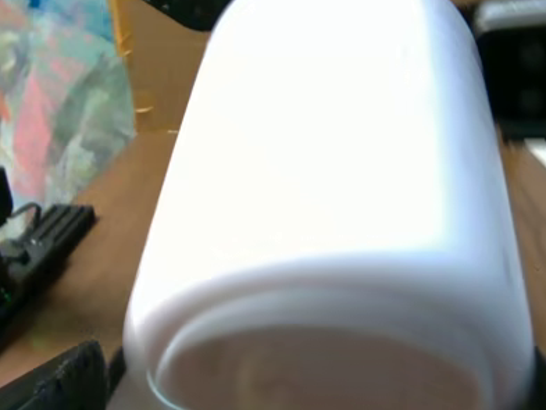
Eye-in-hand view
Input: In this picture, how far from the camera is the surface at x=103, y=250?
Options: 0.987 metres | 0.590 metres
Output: 0.590 metres
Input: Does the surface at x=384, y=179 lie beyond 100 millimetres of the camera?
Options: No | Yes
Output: No
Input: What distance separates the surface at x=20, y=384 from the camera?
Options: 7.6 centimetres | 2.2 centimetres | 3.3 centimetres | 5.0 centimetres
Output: 7.6 centimetres
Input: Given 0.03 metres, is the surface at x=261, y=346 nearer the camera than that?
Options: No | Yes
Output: No
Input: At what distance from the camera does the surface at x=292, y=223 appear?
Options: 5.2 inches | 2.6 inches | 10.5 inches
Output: 2.6 inches
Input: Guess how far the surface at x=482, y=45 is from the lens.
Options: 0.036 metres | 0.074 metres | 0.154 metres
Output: 0.154 metres
